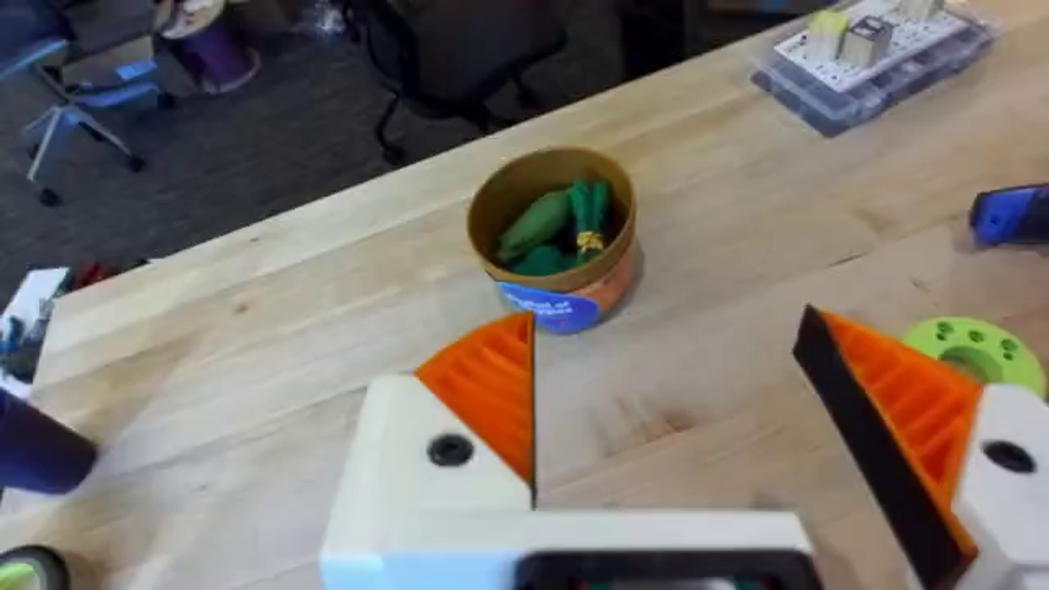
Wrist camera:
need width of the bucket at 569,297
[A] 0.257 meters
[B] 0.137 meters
[B] 0.137 meters

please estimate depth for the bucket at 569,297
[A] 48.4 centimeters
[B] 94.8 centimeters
[A] 48.4 centimeters

